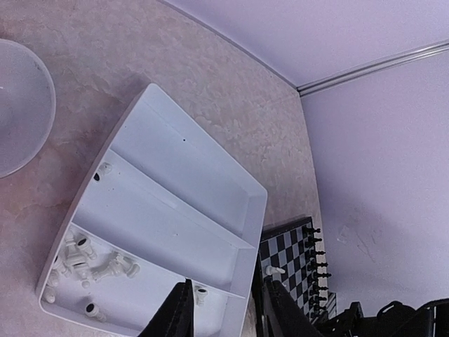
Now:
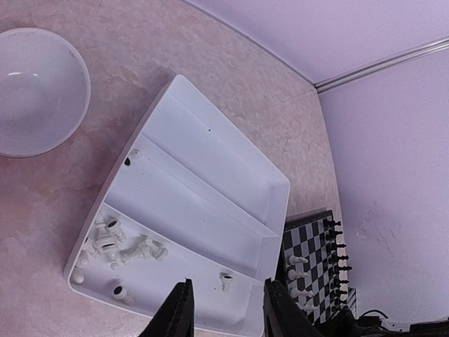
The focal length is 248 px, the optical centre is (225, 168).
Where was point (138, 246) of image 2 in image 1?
[109, 263]
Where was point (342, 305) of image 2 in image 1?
[321, 311]
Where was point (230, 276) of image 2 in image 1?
[204, 290]
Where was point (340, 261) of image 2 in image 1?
[319, 268]
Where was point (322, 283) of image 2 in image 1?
[300, 290]
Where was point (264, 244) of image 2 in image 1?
[240, 256]
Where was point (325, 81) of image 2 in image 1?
[308, 84]
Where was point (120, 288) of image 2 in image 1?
[92, 305]
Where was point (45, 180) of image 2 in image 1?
[14, 197]
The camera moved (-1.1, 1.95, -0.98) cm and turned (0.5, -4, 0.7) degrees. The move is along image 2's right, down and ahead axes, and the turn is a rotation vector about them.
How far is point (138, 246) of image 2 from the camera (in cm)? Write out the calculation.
Match in image 1: (109, 263)
Lens distortion: too large to triangulate
Depth by eye ≈ 23.8 cm
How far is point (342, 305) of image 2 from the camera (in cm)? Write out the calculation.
Match in image 1: (321, 311)
Lens distortion: too large to triangulate
Depth by eye ≈ 59.9 cm
